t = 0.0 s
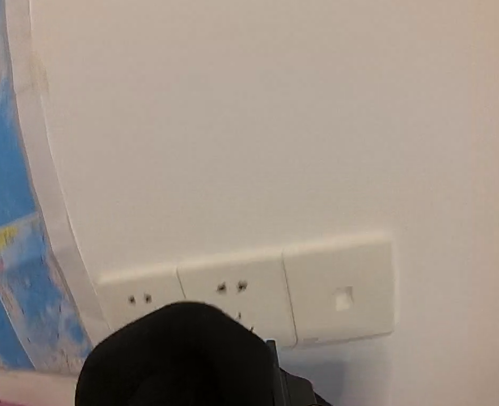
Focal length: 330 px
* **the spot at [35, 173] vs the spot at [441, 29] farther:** The spot at [35, 173]
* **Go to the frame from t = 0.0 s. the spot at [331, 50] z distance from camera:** 8.3 inches
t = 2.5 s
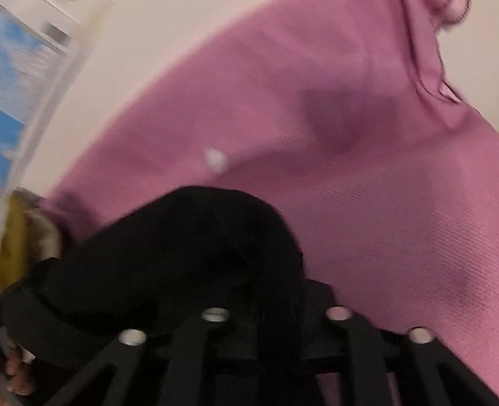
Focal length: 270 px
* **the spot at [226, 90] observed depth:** 6.8 inches
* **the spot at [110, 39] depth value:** 5.9 inches
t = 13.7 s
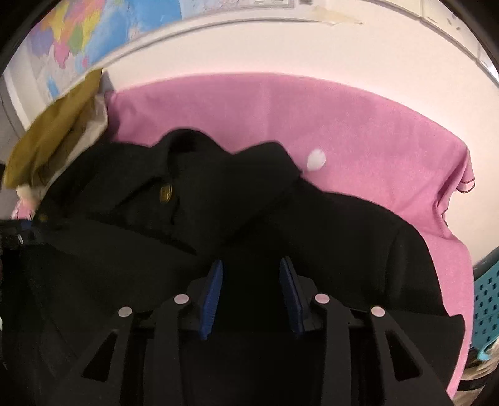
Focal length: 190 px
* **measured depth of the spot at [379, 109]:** 5.7 inches
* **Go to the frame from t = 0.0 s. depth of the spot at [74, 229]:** 10.7 inches
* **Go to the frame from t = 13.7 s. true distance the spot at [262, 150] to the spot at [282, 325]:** 4.9 inches
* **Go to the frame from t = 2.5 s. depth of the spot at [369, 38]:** 5.0 inches
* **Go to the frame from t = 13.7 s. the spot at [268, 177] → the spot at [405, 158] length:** 7.0 inches
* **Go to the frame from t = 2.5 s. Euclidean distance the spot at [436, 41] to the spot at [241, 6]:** 4.9 inches
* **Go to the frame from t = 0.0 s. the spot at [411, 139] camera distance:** 8.4 inches
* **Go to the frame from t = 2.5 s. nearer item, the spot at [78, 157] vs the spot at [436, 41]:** The spot at [436, 41]
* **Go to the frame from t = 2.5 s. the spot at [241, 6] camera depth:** 5.3 inches
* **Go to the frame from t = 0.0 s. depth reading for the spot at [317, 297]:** 9.7 inches
